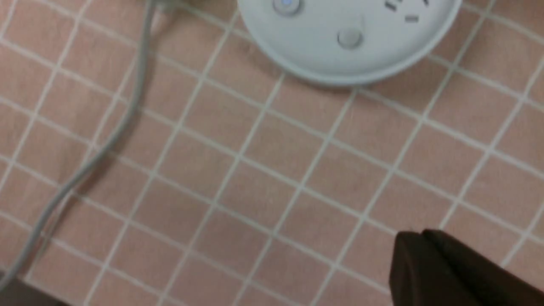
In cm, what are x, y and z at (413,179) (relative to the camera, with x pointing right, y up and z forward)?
(8.9, -1.3, 25.7)

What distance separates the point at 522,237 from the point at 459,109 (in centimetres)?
9.5

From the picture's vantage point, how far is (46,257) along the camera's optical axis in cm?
27.9

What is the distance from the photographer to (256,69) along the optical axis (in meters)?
0.257

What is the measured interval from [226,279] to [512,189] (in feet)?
0.660

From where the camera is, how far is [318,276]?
267 mm

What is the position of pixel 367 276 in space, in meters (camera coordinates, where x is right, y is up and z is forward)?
(0.060, -0.080, 0.265)

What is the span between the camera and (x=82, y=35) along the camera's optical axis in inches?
10.37

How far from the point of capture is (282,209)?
0.264 m

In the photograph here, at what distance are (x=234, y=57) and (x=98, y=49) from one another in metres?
0.093

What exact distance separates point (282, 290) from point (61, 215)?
165mm

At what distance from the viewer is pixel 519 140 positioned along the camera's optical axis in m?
0.251

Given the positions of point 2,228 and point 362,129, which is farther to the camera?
point 2,228

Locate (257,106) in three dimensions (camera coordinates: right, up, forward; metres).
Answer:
(-0.015, 0.036, 0.259)

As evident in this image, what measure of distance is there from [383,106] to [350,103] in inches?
0.84

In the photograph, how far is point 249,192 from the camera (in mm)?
265

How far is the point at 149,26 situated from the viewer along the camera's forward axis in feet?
0.840

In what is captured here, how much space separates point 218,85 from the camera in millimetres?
259

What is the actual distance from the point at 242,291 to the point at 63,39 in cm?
21.3
